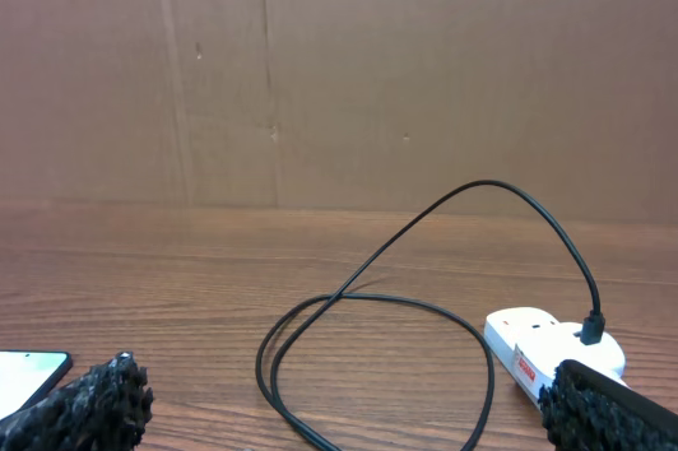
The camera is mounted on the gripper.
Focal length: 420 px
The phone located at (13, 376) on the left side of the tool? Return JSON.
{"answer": true}
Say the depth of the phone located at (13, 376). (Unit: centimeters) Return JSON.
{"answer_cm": 32.4}
